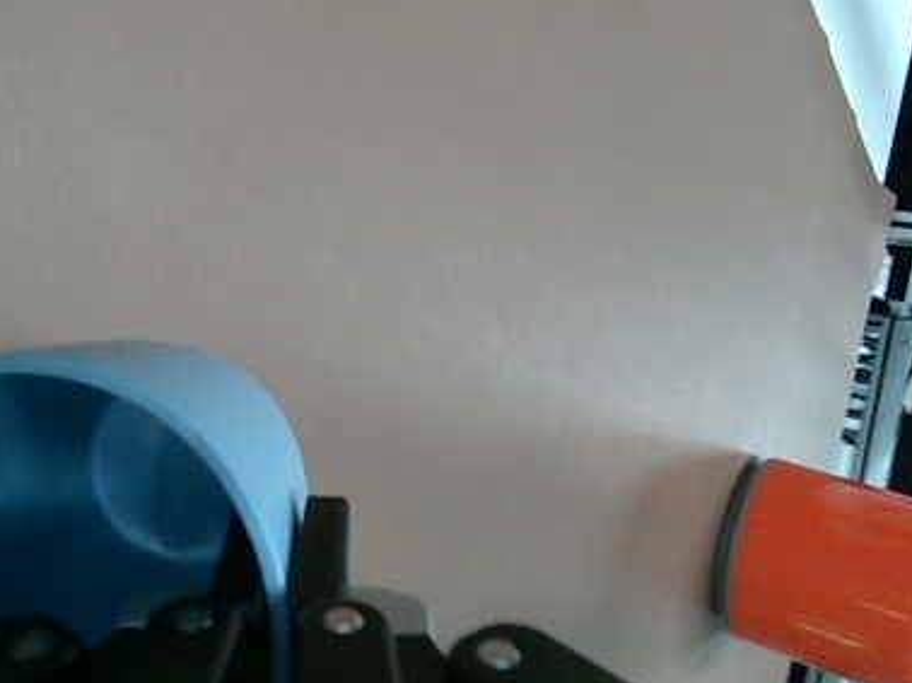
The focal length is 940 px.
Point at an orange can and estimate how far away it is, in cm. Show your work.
Position in the image: (855, 580)
Edges: (828, 668), (880, 487)
Size in the image = √((880 - 828)² + (668 - 487)²) = 188 px
Actual size ≈ 17.3 cm
Distance from the camera = focal length · actual size / size in the image = 940 · 17.3 / 188 = 86.5 cm
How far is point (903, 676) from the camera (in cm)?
81.1
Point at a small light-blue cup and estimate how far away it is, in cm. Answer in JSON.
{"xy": [61, 483], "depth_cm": 20.1}
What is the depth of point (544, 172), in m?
0.507
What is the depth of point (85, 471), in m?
0.210
